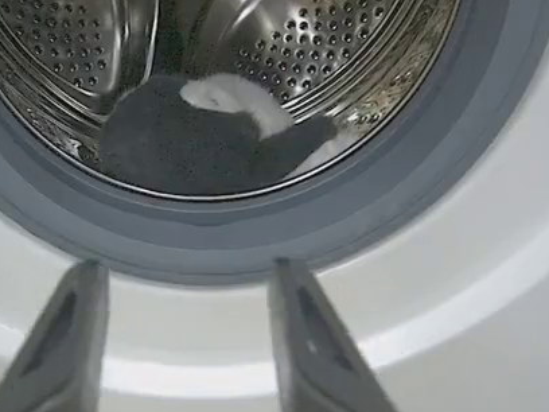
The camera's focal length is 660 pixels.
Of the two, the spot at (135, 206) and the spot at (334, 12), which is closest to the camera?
the spot at (135, 206)
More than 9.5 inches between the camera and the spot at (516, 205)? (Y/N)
Y
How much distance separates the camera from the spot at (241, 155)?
about 19.5 inches
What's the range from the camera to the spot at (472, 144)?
about 15.3 inches
